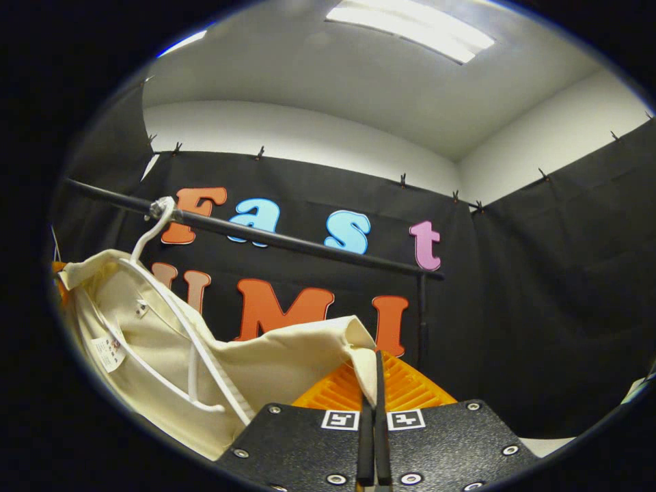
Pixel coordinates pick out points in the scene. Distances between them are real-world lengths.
The vector from point 475,229 to point 303,302 has a length of 1.247 m.
The vector from point 185,285 to point 488,234 has a length of 1.704 m.
The vector from point 502,227 to point 477,310 has a length of 0.643 m.
Point 502,227 is more remote from the camera than point 185,285 by 0.319 m.
Point 475,229 sits 1.247 m from the camera.
The distance from the camera to point 378,298 is 0.876 m.
Looking through the camera, point 488,234 is about 1.140 m away.
Point 303,302 lies at roughly 0.821 m from the camera.
